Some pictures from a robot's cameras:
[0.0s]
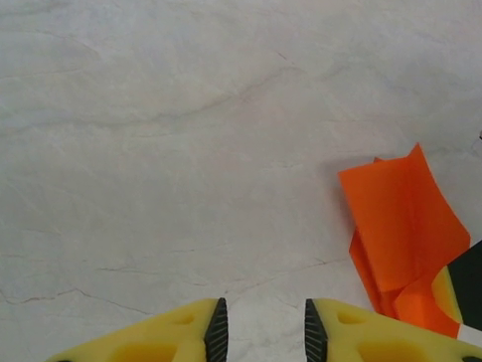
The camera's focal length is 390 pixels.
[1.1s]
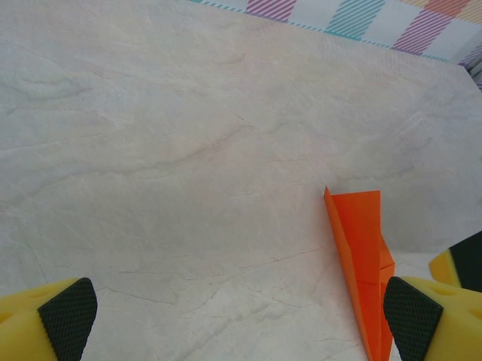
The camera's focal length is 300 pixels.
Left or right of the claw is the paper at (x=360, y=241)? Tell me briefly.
Right, as far as I can tell.

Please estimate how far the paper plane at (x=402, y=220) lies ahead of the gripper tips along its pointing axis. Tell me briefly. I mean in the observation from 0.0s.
About 18.9 centimetres along the axis.

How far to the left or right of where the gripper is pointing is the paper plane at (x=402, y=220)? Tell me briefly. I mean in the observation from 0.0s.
Best guess: 11.0 centimetres to the right.

